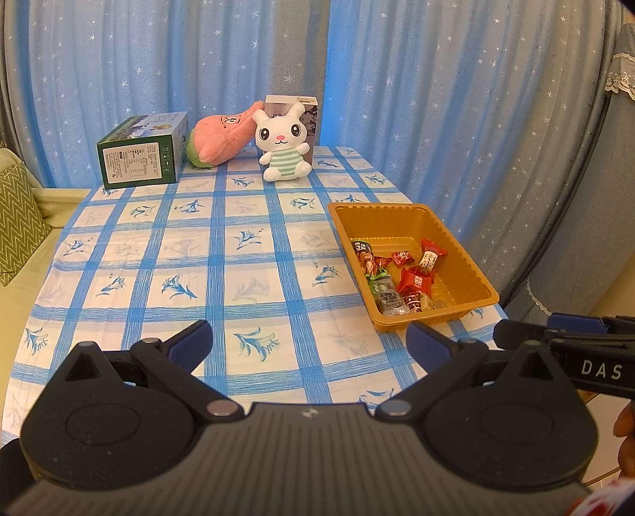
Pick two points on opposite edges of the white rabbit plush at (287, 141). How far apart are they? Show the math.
Real size ≈ 11.6 cm
Opposite edges: (257, 146), (305, 139)
Size in the image = sqrt((305 - 257)^2 + (146 - 139)^2) = 49 px
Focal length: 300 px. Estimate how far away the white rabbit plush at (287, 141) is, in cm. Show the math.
Distance = focal length * real size / size in the image = 300 * 11.6 / 49 = 71.0 cm
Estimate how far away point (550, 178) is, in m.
0.95
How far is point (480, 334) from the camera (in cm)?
41.0
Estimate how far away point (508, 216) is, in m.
1.14
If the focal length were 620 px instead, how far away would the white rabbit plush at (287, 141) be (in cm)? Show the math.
Distance = focal length * real size / size in the image = 620 * 11.6 / 49 = 146.8 cm
